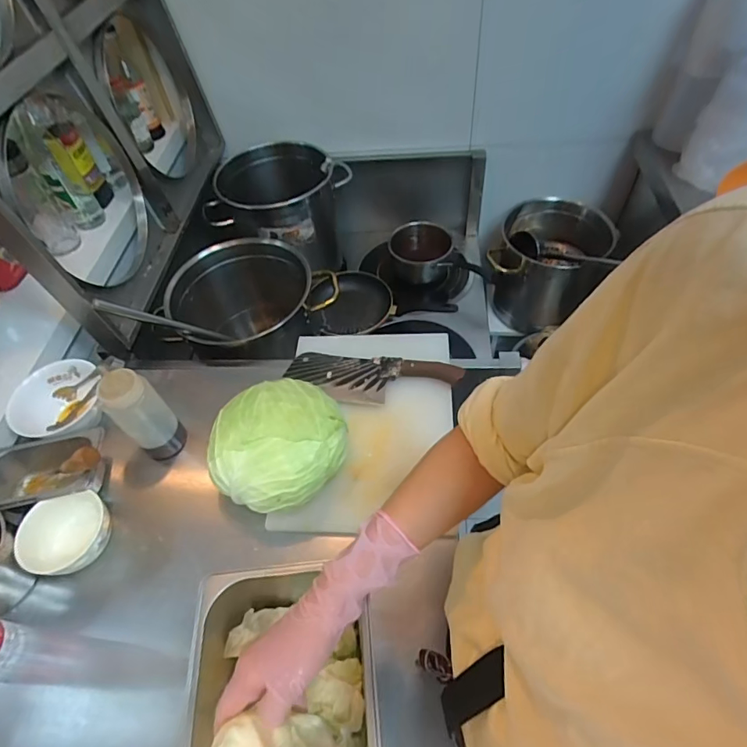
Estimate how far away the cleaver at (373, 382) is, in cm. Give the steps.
Edges: (283, 373), (457, 383)
Real size: about 28.1 cm
Apparent size = sqrt((457 - 283)^2 + (383 - 373)^2) = 174 px
Focal length: about 470 px
Distance = focal length * real size / apparent size = 470 * 28.1 / 174 = 75.9 cm
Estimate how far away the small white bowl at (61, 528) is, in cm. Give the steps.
Edges: (15, 535), (110, 535)
Real size: about 12.7 cm
Apparent size = 110 - 15 = 95 px
Distance = focal length * real size / apparent size = 470 * 12.7 / 95 = 62.8 cm
